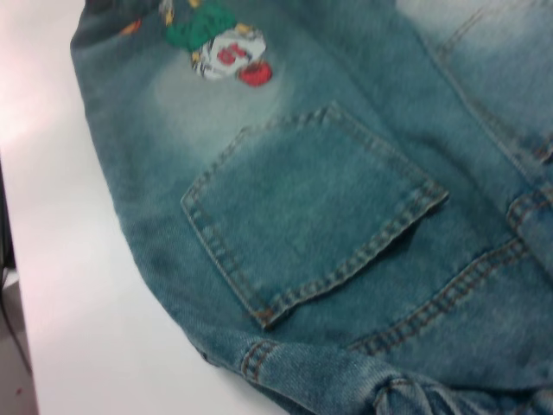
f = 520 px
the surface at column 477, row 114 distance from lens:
30.1 cm
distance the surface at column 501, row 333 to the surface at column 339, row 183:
12.2 cm
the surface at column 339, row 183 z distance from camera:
30.9 cm
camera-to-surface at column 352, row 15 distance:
37.2 cm
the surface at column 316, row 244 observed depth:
28.7 cm
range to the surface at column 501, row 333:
23.0 cm
